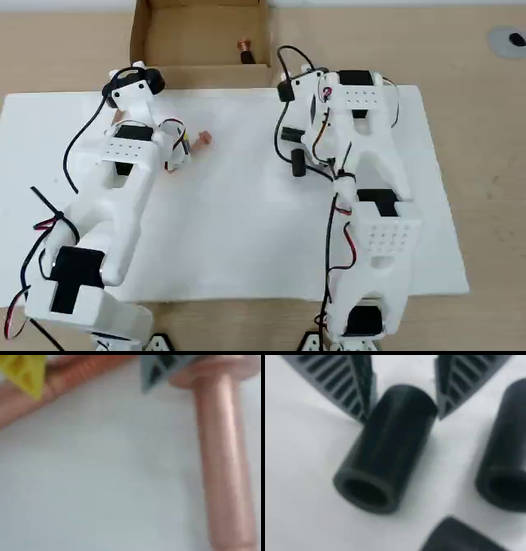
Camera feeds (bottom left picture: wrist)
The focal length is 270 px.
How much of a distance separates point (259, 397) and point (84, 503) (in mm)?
115

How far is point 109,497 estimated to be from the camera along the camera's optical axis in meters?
0.153

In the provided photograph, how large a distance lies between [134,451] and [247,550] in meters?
0.077

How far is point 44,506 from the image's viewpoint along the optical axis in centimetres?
15.3

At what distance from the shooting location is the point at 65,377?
0.133m

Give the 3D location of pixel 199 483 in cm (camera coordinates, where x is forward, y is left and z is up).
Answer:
(15.4, -3.9, -1.7)

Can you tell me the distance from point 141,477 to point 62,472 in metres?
0.045

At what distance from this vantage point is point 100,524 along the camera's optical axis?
0.508 feet

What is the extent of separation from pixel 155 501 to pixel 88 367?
82 millimetres

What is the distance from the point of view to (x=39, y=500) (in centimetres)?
15.3

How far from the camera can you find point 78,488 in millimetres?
153

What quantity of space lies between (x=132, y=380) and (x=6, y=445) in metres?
0.079

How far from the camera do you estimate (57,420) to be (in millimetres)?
149

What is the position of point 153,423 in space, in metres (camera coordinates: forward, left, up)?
(0.150, -0.013, 0.016)

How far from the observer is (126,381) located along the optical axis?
0.484ft

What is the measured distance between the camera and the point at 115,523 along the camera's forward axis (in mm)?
155

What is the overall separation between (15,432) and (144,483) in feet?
0.254

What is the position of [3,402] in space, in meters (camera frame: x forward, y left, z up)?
(0.131, 0.062, 0.025)
